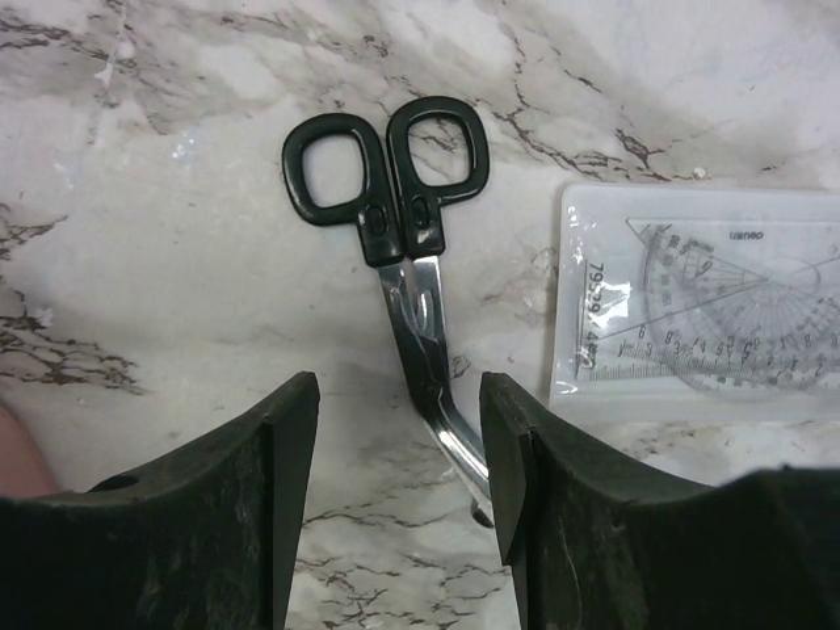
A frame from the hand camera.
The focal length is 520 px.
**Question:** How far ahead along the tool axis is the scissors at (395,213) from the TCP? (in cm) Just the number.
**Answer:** 4.8

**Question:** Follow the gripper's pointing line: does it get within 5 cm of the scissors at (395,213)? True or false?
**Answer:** True

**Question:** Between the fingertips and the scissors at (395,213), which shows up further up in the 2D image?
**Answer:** The scissors at (395,213)

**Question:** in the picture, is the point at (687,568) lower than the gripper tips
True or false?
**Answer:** True

